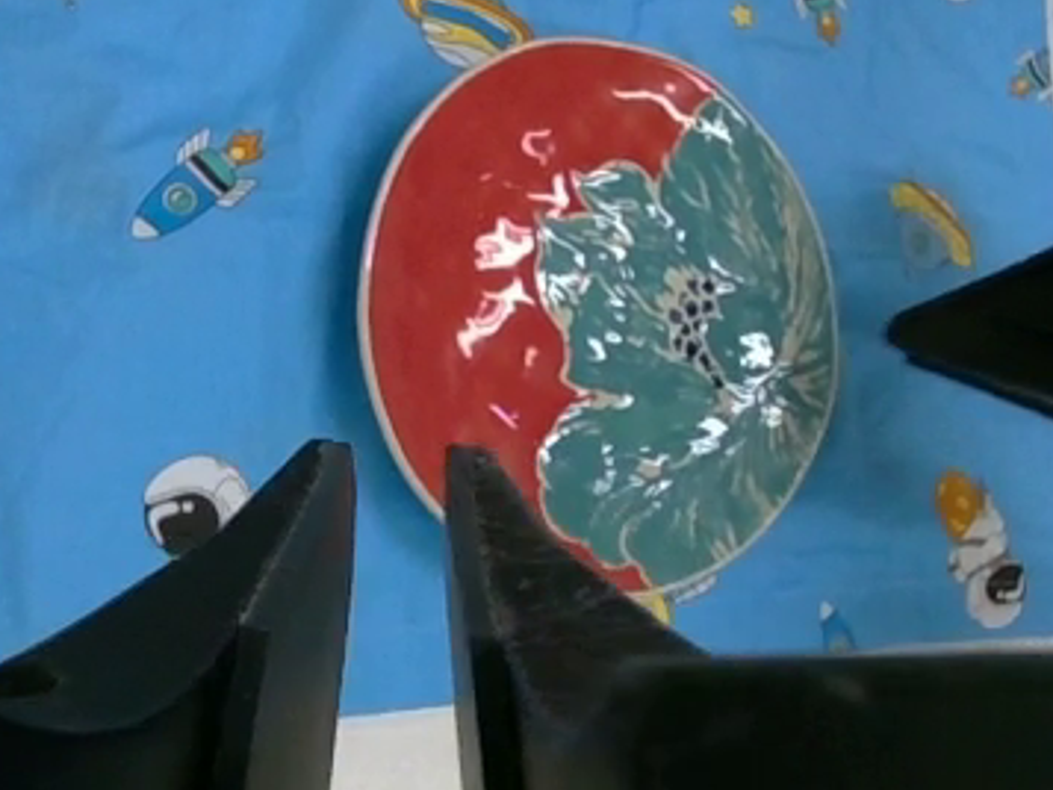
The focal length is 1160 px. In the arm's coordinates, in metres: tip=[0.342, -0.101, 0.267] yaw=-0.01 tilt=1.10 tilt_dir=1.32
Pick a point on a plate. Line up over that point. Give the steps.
Plate: at (609, 313)
Spot straight below the gripper: (94, 498)
Gap right in the image ~ 0.192 m
Gap up in the image ~ 0.073 m
Image right, in the arm's axes = (cos(yaw), sin(yaw)) = (cos(-0.01), sin(-0.01)) = (1.000, -0.010)
Image up, in the arm's axes = (-sin(yaw), cos(yaw)) = (0.010, 1.000)
Move = gap right * image right + gap up * image up = 0.192 * (1.000, -0.010) + 0.073 * (0.010, 1.000) = (0.193, 0.071) m
Goal = tip + move = (0.342, -0.101) + (0.193, 0.071) = (0.535, -0.030) m
Distance to move = sqrt(0.193**2 + 0.071**2) = 0.206 m
Lined up already (within 0.02 m)? 0.206 >= 0.02, so no
